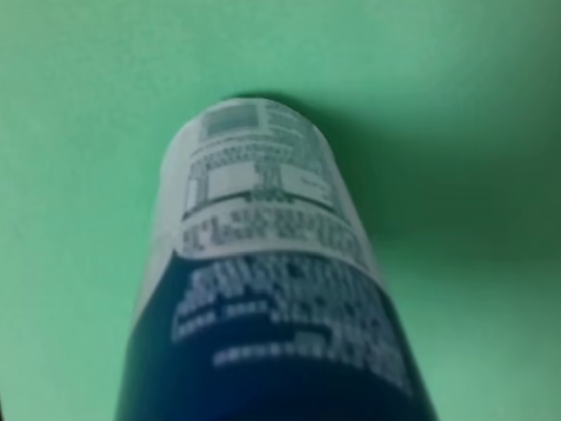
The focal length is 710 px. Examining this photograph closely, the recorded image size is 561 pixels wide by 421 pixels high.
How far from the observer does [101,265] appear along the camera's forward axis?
221 mm

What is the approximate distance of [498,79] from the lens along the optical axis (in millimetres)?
216

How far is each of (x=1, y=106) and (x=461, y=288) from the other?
0.152 metres

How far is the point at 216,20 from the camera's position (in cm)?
20.1

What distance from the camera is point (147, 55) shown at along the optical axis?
202mm

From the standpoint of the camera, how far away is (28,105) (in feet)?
0.663

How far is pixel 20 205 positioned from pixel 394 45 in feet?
0.391

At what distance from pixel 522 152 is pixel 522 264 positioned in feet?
0.124

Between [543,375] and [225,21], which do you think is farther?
[543,375]

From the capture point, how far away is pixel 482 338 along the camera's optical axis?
0.243 m

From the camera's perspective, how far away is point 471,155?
22.2 centimetres

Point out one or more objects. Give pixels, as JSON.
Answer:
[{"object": "bottle", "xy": [274, 329]}]

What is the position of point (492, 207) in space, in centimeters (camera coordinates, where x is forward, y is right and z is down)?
(22.9, 6.7, -0.1)

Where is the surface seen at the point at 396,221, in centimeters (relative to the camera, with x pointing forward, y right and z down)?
(22.6, 3.7, 0.4)

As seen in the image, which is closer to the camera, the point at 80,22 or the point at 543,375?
the point at 80,22

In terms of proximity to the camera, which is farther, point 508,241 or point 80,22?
point 508,241

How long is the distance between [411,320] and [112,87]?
0.121m

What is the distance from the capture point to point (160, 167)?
0.691 ft
